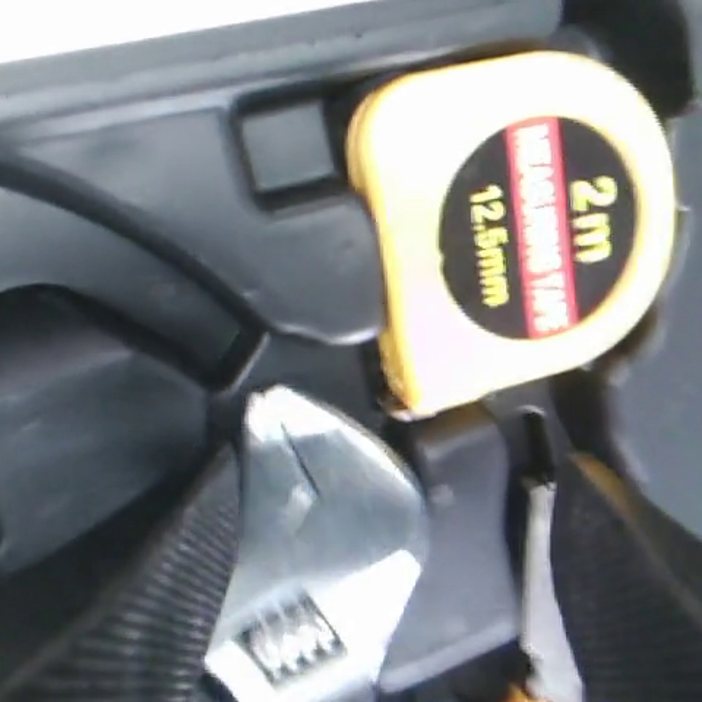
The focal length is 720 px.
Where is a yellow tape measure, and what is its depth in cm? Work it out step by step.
Location: (519, 220)
Edge pixels: (492, 60), (546, 376)
Apparent span = √((546 - 492)² + (376 - 60)²) = 321 px
Actual span ≈ 6.2 cm
Distance from the camera = focal length × actual span / apparent span = 720 × 6.2 / 321 = 13.9 cm
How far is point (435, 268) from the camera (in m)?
0.13
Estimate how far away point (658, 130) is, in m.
0.14
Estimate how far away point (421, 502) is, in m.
0.15
